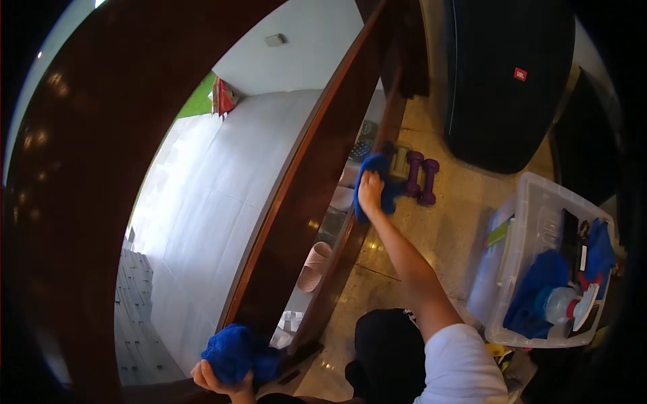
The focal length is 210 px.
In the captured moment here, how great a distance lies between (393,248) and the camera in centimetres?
40.1

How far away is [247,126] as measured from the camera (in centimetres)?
142.3

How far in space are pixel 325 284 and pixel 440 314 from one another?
35.3 cm

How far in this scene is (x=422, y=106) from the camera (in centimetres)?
80.1

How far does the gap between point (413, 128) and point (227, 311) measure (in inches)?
34.97

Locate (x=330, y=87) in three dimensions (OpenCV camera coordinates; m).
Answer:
(0.022, -0.196, 0.327)

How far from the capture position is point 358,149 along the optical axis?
931 mm

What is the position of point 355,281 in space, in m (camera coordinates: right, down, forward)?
(0.133, 0.291, 0.681)

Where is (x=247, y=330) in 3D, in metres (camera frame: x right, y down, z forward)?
(-0.098, 0.185, 0.234)

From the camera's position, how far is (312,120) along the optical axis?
310 millimetres

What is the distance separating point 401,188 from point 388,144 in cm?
16.5

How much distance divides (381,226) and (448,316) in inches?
9.59

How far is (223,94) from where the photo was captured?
1563mm

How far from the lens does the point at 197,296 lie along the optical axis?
111.2 centimetres

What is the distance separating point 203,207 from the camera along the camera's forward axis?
1372mm

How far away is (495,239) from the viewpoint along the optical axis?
0.420m

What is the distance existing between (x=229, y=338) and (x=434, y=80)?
1189 mm
